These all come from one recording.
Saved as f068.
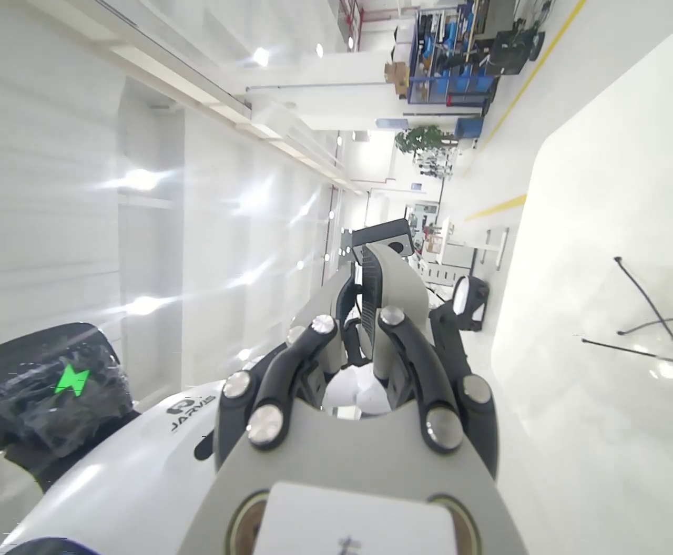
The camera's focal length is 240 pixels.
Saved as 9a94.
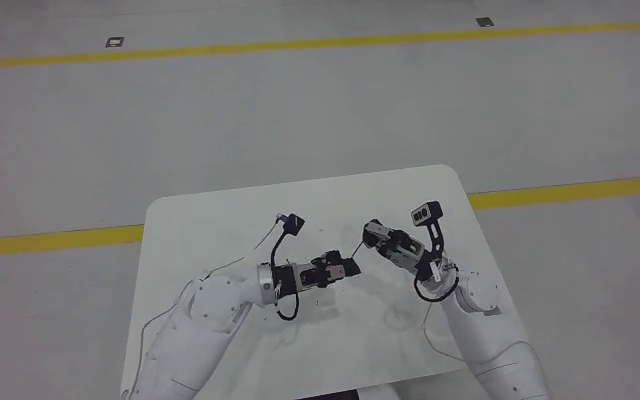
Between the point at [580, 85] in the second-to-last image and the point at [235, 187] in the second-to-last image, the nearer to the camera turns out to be the point at [580, 85] in the second-to-last image.
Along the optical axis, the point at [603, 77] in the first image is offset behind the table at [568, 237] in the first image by 3.4 ft.
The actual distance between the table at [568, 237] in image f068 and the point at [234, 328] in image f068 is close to 19.6 ft.
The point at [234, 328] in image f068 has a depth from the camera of 17.2 ft.
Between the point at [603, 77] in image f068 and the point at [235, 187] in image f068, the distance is 18.1 ft.
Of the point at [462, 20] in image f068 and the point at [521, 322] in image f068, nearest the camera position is the point at [521, 322] in image f068.
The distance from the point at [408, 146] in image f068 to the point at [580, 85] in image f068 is 13.6 ft.
